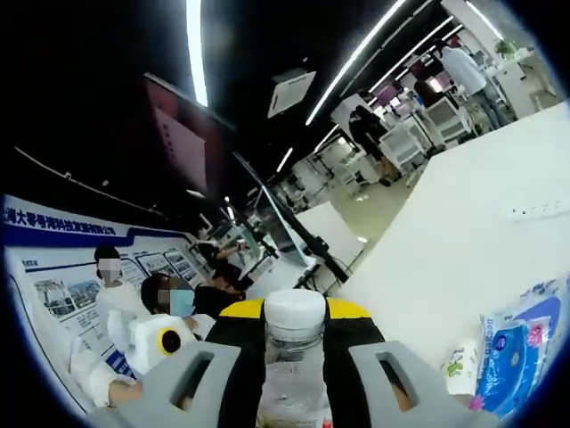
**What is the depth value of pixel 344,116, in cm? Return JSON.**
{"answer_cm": 498.0}

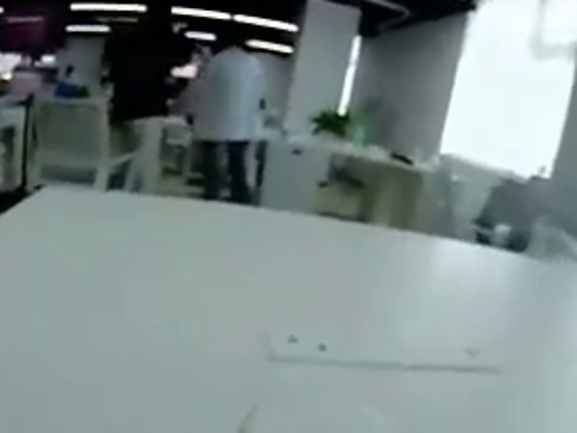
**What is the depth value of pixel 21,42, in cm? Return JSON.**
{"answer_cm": 264.1}

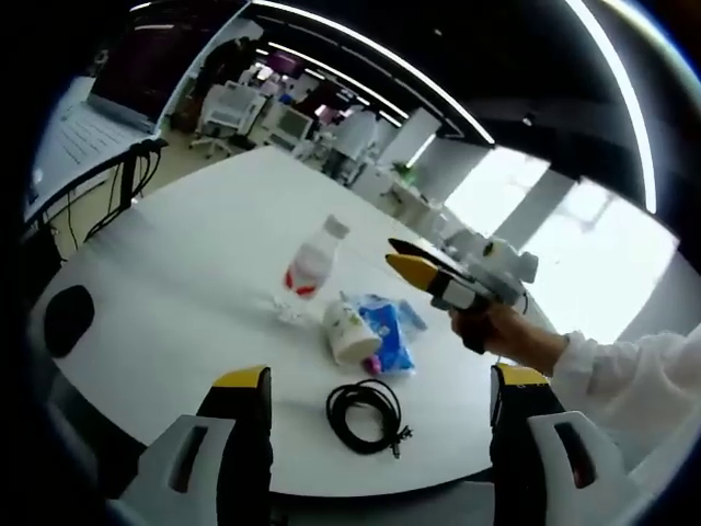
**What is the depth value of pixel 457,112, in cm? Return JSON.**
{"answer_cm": 401.2}

